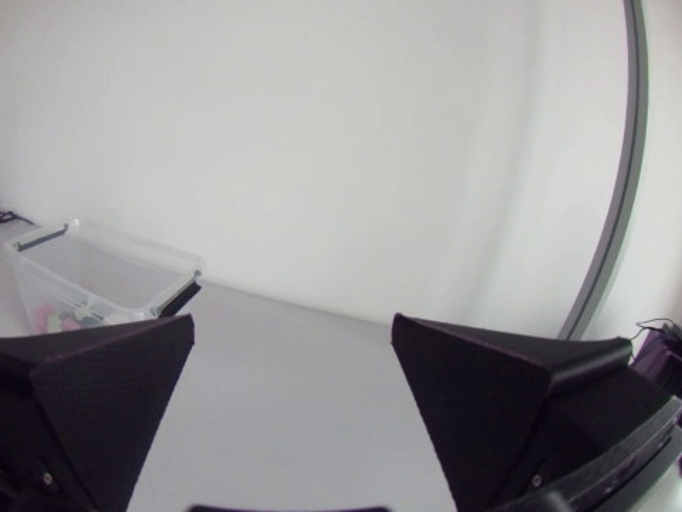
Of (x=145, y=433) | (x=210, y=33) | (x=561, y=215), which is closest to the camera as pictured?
(x=145, y=433)

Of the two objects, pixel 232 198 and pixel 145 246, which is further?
pixel 232 198

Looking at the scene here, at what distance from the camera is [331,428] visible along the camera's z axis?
435 mm

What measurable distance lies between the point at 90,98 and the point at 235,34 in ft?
1.37

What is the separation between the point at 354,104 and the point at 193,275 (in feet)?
1.52

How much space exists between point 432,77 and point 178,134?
22.75 inches

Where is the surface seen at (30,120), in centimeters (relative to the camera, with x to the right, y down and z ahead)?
(-90.1, -39.8, 55.3)

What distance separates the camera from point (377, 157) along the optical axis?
0.66m

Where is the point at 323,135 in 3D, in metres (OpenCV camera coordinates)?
(-0.033, -0.249, 0.640)

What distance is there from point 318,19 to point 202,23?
263 millimetres

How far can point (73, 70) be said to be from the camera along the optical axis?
0.53 metres

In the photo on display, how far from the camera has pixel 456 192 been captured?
69.2 centimetres

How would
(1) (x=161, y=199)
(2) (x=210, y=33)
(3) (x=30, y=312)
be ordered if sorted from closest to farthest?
(3) (x=30, y=312)
(2) (x=210, y=33)
(1) (x=161, y=199)

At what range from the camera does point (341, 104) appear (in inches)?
24.39

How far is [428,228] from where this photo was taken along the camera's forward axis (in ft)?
2.35

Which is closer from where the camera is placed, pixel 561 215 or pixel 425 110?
pixel 425 110

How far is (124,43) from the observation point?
525 mm

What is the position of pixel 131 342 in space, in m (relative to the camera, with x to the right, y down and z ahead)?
(-0.046, 0.020, 0.059)

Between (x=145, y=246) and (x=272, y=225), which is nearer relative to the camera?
(x=145, y=246)

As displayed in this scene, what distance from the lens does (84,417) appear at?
0.04 meters

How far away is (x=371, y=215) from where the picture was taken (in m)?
0.70

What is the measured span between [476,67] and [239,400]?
0.80 meters

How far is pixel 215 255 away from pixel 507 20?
3.046 ft
